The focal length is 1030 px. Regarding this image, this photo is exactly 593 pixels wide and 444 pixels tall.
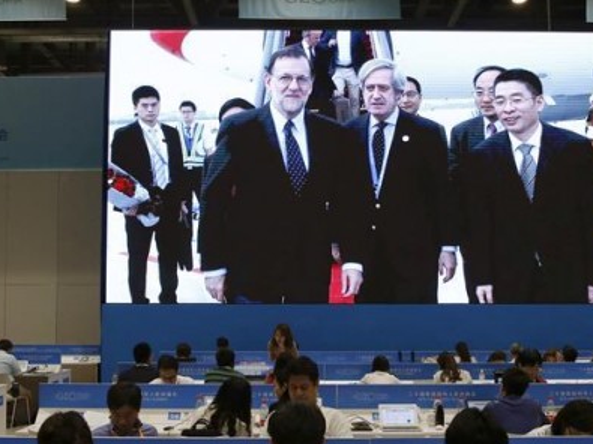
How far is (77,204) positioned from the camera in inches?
679

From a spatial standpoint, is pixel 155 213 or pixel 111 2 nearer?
pixel 155 213

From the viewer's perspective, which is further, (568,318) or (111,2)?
(111,2)

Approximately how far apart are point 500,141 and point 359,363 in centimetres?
446

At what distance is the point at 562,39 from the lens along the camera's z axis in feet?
49.8

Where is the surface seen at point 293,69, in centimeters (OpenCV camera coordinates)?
(-4, -222, 1492)

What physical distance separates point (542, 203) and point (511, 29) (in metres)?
2.67

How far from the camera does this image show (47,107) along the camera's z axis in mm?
16646

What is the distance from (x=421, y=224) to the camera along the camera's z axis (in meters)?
14.9

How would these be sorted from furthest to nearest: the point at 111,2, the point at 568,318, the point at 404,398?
1. the point at 111,2
2. the point at 568,318
3. the point at 404,398

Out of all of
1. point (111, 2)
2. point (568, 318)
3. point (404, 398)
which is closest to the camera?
point (404, 398)

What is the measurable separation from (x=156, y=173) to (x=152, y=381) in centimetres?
653

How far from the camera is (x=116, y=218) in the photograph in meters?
14.9

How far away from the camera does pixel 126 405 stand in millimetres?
4951

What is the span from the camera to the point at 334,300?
48.9ft

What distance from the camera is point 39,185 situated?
17.2 metres

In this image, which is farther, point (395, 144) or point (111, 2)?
point (111, 2)

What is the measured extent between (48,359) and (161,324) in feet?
5.45

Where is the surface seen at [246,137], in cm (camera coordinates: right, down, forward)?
(-72, -123, 1491)

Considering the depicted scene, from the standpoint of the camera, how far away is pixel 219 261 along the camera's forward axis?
48.9 ft

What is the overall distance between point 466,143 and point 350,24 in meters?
2.77

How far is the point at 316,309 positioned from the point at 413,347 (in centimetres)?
151

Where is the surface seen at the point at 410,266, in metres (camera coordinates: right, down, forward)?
(1.66, 0.64, 14.89)
